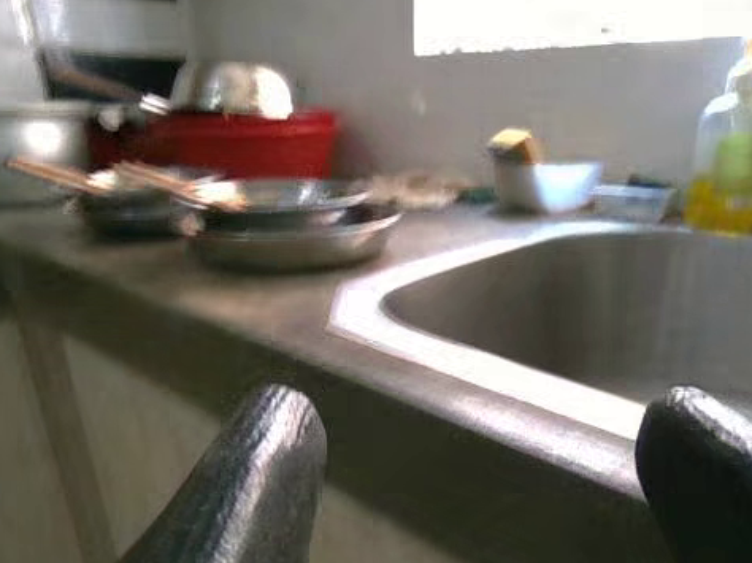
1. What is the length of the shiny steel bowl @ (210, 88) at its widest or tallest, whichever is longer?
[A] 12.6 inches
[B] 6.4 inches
[B]
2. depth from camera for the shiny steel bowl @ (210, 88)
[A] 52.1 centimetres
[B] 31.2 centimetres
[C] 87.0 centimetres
[C]
